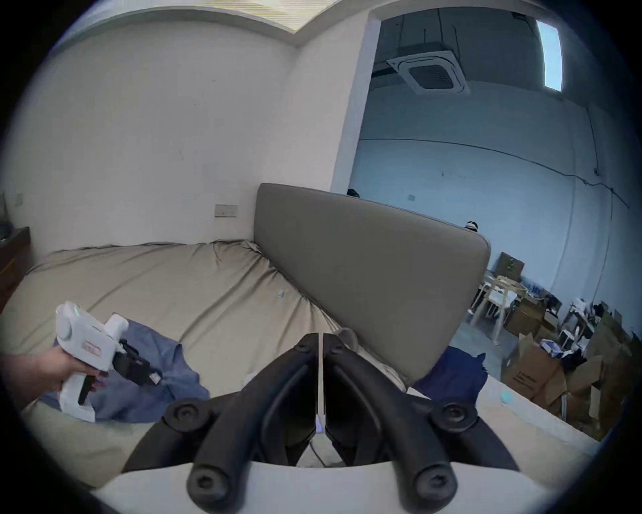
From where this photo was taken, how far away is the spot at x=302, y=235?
89.4 centimetres
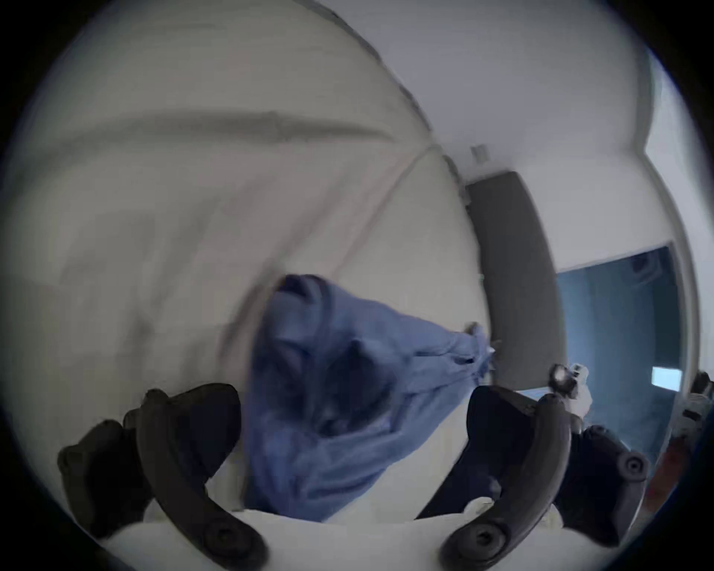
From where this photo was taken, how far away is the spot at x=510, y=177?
115.5 centimetres
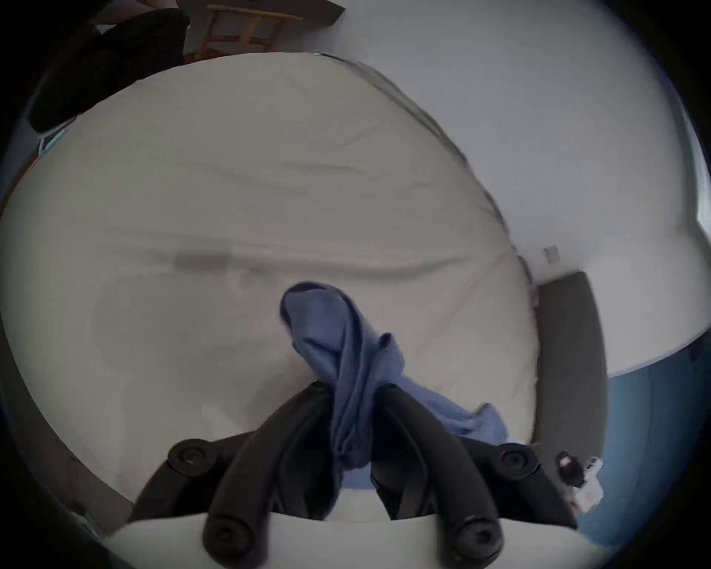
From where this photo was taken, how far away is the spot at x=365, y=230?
31.4 centimetres
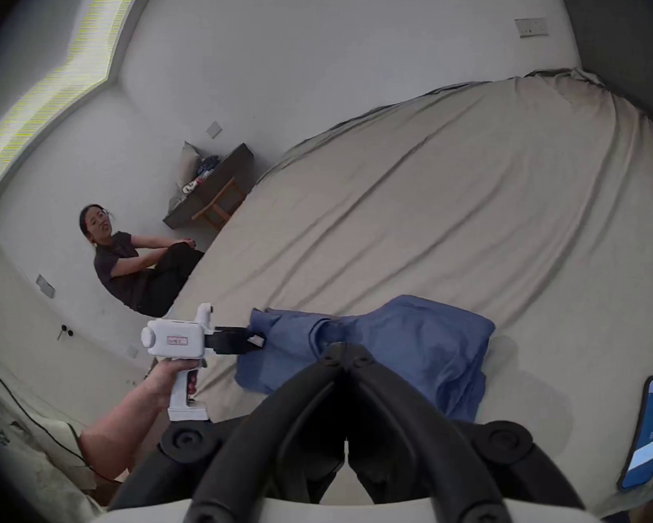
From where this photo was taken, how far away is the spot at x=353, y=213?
55.9 centimetres
